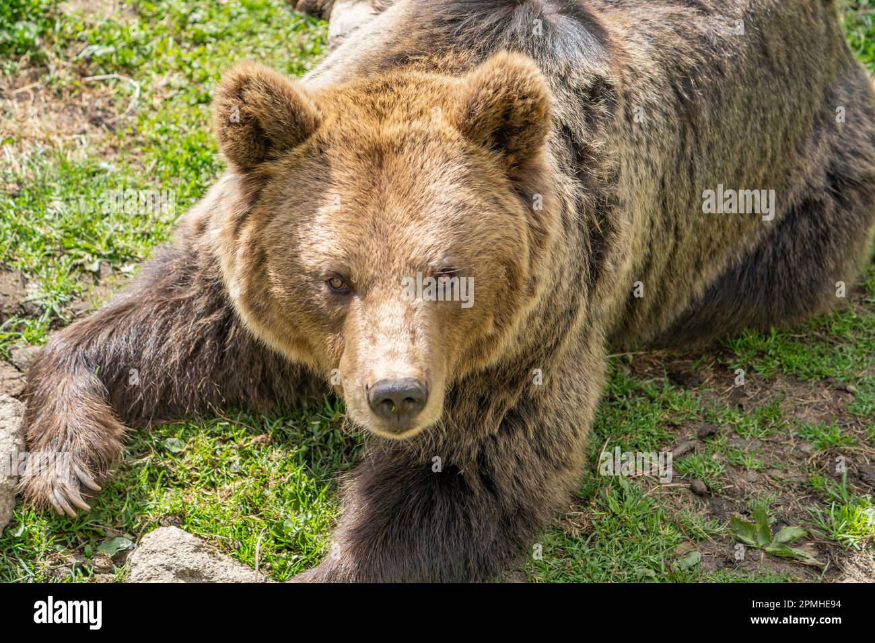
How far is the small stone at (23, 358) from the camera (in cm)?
574.6
